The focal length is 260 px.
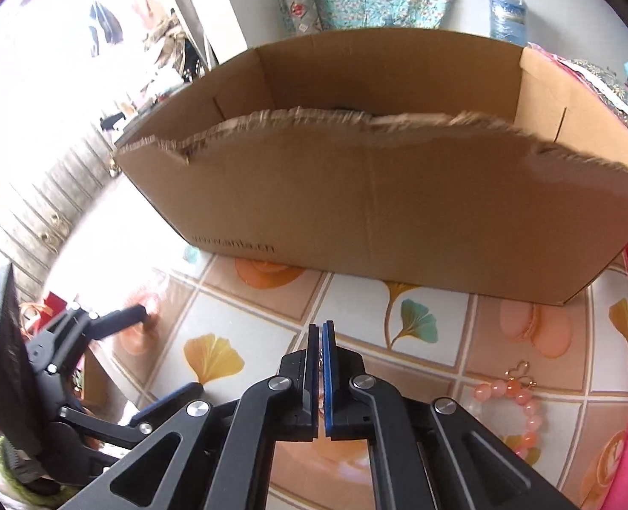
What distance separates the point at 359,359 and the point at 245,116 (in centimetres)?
25.7

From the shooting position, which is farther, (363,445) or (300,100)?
(300,100)

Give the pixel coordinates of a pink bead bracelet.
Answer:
(517, 395)

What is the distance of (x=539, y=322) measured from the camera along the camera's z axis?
11.5 centimetres

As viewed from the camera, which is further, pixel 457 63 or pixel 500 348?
pixel 457 63

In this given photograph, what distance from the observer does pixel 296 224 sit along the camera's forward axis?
0.134 meters

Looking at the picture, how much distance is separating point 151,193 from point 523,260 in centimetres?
22.2

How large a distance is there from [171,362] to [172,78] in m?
1.731

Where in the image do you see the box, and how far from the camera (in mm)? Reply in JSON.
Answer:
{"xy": [385, 208], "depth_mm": 103}

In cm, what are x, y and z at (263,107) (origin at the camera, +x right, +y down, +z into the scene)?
(-5.9, -17.4, 27.0)

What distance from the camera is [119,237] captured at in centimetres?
26.8

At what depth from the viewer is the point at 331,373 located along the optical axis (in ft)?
0.262

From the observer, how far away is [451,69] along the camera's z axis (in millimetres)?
190

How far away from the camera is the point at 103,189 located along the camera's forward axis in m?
1.681

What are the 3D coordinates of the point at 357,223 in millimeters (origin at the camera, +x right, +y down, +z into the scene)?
(20, -14, 118)

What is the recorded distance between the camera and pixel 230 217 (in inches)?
5.80

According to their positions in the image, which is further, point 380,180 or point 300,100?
point 300,100

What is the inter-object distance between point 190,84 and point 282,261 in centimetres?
17.2

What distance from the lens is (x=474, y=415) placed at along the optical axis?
10.2cm
